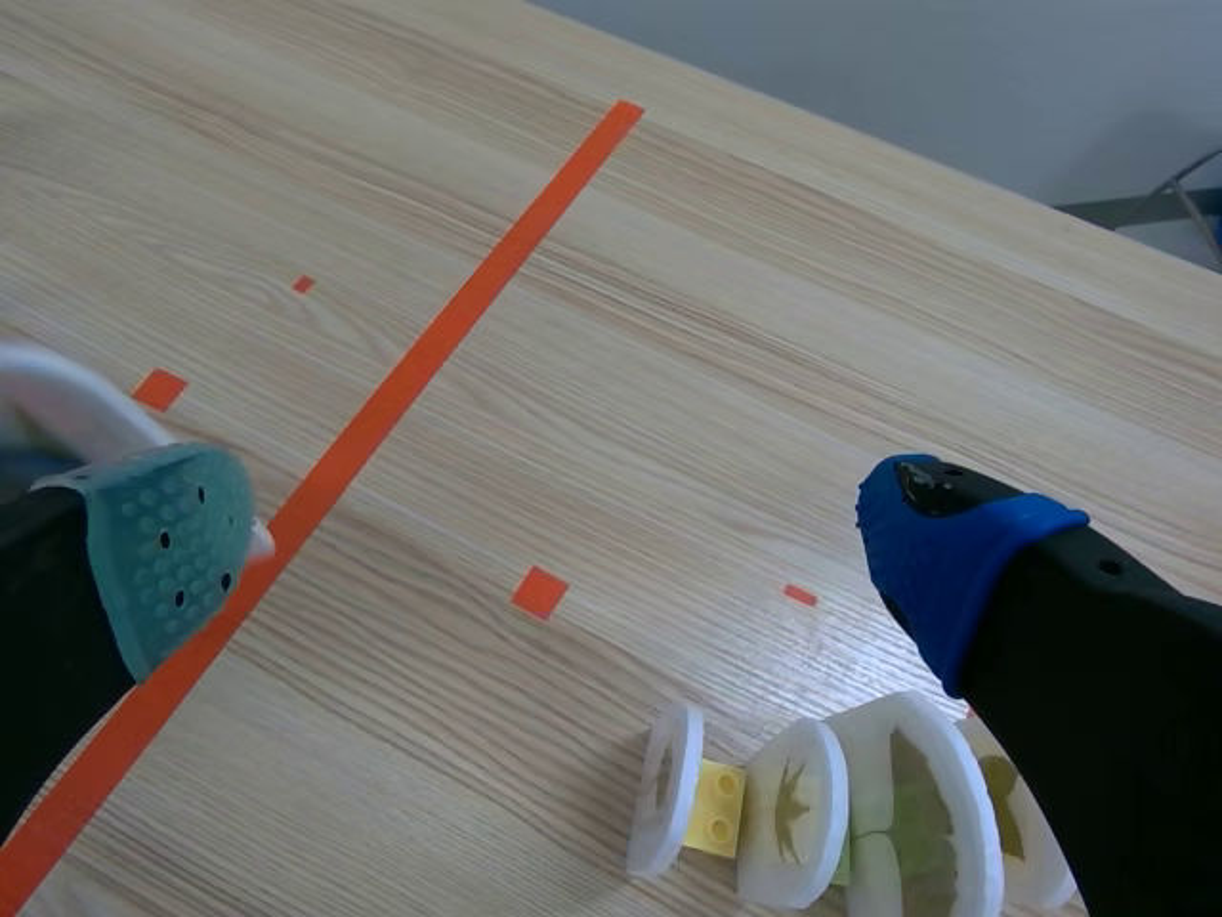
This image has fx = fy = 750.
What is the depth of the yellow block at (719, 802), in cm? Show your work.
True size ≈ 3.4 cm
Edge pixels: (708, 852), (728, 764)
Size in the image = √((728 - 708)² + (852 - 764)²) = 90 px
Distance from the camera = focal length · true size / size in the image = 750 · 3.4 / 90 = 28.3 cm
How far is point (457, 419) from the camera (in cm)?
37.7
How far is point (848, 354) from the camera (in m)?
0.423
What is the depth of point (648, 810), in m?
0.267
